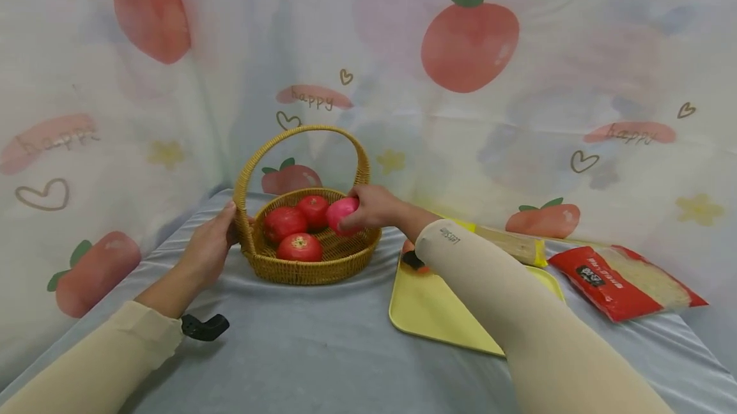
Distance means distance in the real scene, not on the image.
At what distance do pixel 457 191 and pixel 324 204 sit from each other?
0.980 ft

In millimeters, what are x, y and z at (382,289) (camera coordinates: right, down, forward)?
(24, 164, 535)

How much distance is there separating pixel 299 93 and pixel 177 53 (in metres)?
0.25

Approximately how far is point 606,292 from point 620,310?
3.7cm

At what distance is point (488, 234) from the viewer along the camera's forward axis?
65.9 cm

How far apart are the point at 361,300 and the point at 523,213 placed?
440 mm

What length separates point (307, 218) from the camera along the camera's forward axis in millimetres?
603

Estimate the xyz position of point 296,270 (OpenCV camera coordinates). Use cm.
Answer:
(-12.1, 11.8, 50.0)

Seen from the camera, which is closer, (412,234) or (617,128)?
(412,234)

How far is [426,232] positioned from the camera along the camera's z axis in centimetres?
39.8

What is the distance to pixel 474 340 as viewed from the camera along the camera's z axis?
1.545 ft

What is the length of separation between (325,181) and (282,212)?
17.0cm

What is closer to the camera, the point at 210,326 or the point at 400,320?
the point at 210,326

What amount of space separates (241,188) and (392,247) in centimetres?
35.9

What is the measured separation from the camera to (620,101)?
0.51 metres

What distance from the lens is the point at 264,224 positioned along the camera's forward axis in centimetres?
59.1

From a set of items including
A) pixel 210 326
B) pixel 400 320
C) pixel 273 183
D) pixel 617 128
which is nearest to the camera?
pixel 210 326

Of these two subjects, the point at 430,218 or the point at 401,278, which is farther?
the point at 401,278

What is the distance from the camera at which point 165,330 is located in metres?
0.34

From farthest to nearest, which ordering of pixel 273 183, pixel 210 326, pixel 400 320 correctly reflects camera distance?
pixel 273 183 → pixel 400 320 → pixel 210 326

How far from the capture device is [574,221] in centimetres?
69.8

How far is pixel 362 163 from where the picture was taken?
0.57m

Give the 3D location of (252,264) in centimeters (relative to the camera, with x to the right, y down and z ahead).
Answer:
(-19.8, 10.9, 50.4)
